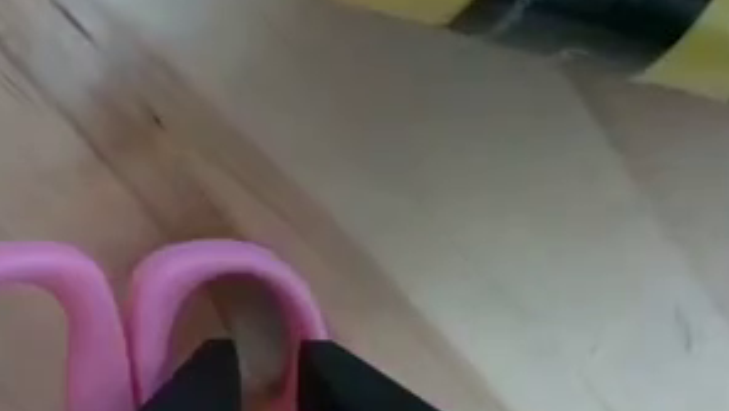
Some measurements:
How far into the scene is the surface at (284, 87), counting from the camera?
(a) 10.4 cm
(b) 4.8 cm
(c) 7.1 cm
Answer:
(a) 10.4 cm
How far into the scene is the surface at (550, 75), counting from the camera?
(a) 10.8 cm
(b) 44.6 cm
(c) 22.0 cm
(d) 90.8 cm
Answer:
(a) 10.8 cm
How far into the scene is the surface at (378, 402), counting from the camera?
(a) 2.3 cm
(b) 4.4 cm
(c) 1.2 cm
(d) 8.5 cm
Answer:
(d) 8.5 cm
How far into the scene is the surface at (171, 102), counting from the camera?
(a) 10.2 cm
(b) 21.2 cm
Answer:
(a) 10.2 cm
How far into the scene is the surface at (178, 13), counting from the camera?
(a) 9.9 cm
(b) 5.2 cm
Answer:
(a) 9.9 cm
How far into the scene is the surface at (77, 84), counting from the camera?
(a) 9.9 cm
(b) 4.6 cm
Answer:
(a) 9.9 cm
